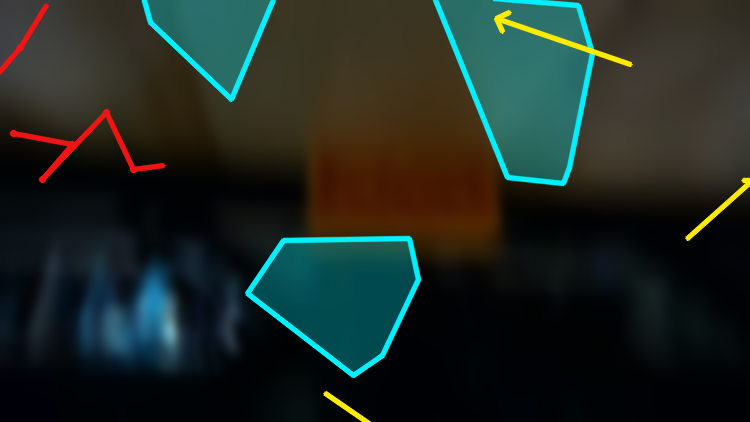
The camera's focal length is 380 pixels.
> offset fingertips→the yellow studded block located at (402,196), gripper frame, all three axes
Estimate: 0.2 cm to the left, 1.9 cm up and 2.2 cm forward.
